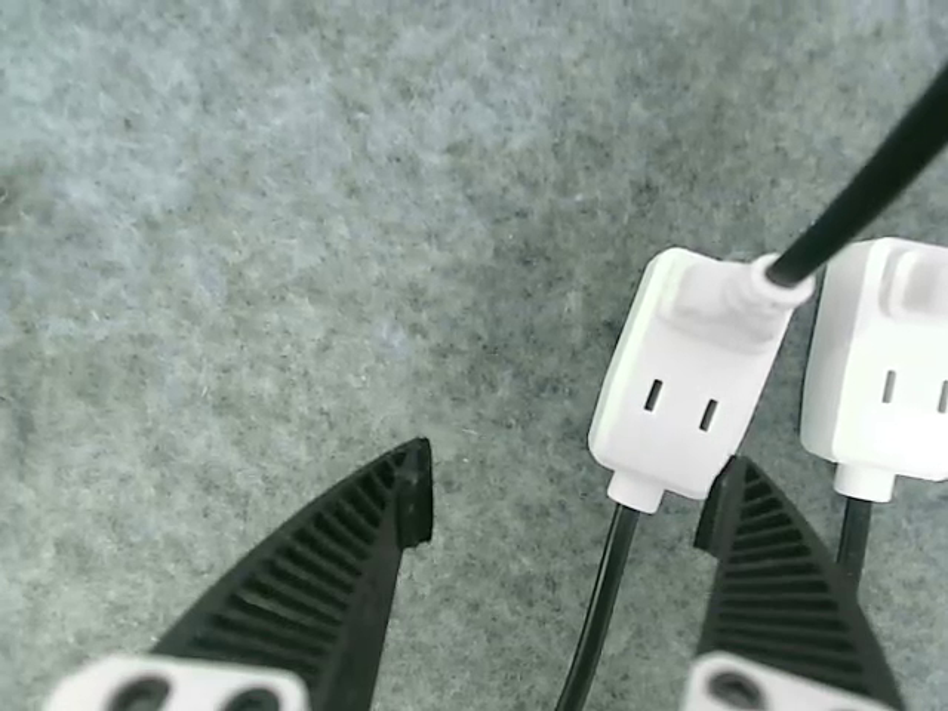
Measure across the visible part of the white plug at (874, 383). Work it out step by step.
Actual size ~ 5.7 cm
Edges: (874, 240), (874, 499)
Size in the image = 499 - 240 = 259 px
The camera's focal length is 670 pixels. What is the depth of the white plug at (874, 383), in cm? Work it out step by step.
Distance from the camera = focal length * actual size / size in the image = 670 * 5.7 / 259 = 14.7 cm
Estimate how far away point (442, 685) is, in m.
0.163
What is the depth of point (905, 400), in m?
0.142
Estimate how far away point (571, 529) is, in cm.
16.2
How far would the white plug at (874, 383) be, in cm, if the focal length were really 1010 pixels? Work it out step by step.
Distance from the camera = focal length * actual size / size in the image = 1010 * 5.7 / 259 = 22.2 cm
